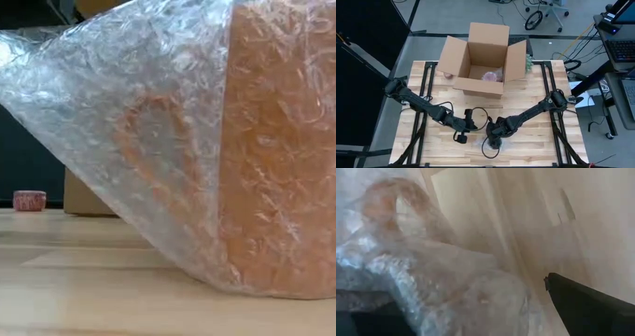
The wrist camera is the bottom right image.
Input: Is the bubble wrap at 443,275 less than 0.9 inches from where the fingers end?
A) Yes
B) No
Output: B
